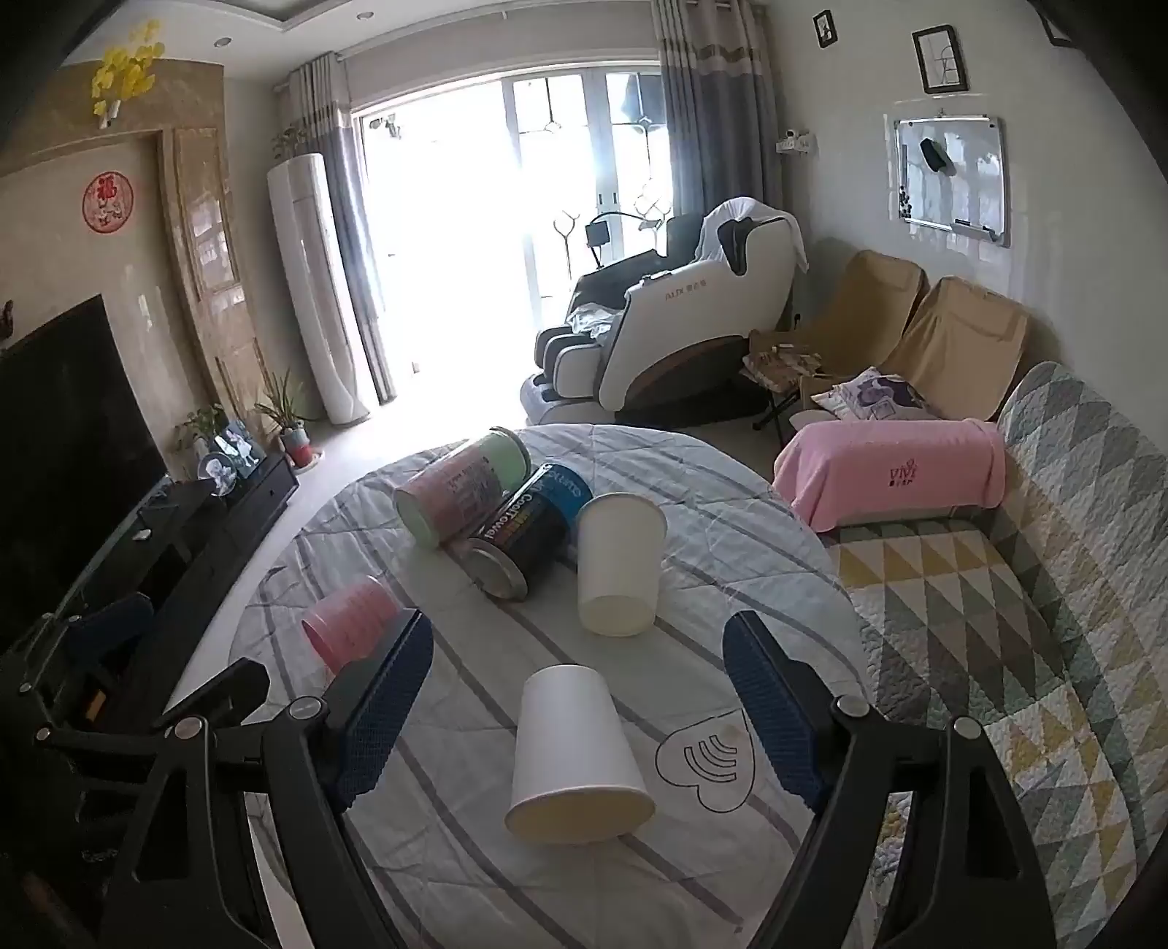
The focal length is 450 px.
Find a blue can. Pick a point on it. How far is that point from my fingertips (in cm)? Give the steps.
Where the fingertips would meet: pixel (580, 624), depth ≈ 12.9 cm
Blue can: pixel (512, 548), depth ≈ 32.2 cm
Forward = object depth − fingertip depth = 32.2 − 12.9 = 19.3 cm
Right of the fingertips ≈ -4.7 cm
Down from the fingertips ≈ -0.2 cm
Straight-line distance = √(forward² + right² + down²) = √(19.3² + (-4.7)² + (-0.2)²) = 19.9 cm
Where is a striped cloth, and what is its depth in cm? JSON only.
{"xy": [699, 874], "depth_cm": 16.8}
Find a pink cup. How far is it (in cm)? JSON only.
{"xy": [347, 624], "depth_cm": 27.2}
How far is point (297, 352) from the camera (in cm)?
228.6
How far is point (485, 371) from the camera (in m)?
2.87
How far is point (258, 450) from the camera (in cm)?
173.9
